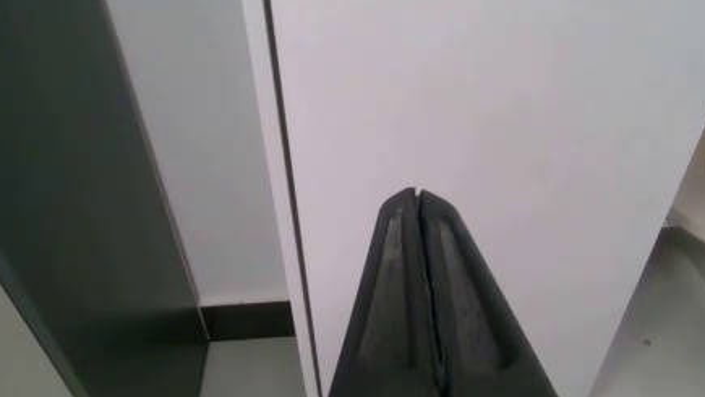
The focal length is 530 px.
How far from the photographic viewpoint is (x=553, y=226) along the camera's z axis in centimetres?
33.4

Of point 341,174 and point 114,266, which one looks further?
point 114,266

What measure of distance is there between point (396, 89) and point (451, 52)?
3.2 centimetres

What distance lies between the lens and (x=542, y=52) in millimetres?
265

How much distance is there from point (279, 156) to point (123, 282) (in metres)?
0.282

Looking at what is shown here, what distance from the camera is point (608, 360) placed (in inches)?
21.66

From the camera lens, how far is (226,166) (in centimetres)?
60.2

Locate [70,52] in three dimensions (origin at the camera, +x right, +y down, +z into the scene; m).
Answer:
(-0.214, -0.110, 0.424)

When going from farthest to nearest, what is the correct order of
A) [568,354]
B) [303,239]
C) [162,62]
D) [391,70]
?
1. [162,62]
2. [568,354]
3. [303,239]
4. [391,70]

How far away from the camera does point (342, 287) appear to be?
0.349 meters

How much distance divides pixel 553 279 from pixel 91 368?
354 mm

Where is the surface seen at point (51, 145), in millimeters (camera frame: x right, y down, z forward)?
(-210, -37, 387)

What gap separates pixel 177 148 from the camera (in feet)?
1.917

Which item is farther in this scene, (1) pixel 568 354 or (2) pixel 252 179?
(2) pixel 252 179

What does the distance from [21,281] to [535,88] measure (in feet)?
1.062

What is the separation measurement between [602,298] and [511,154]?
158mm

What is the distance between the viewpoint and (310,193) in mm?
302

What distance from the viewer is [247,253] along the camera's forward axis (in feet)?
2.235

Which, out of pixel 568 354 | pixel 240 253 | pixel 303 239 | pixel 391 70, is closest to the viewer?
pixel 391 70

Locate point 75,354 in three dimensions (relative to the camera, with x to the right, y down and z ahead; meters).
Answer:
(-0.201, 0.114, 0.394)

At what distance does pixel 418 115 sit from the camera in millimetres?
279

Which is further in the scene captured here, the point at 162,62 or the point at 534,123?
the point at 162,62

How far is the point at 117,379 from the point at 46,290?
13.8cm
